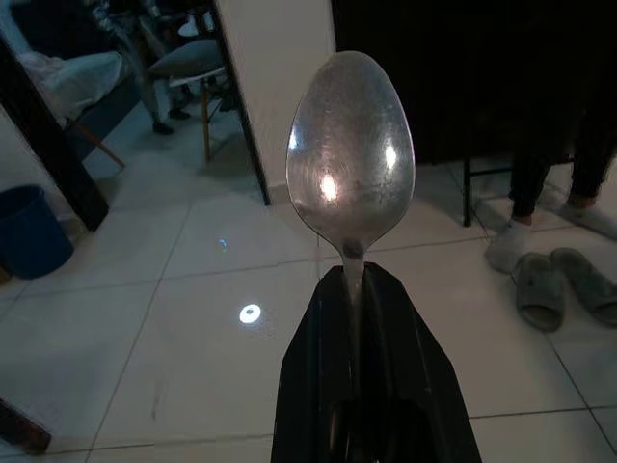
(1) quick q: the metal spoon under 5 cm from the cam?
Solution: no
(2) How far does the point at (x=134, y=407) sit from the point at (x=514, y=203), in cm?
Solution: 112.4 cm
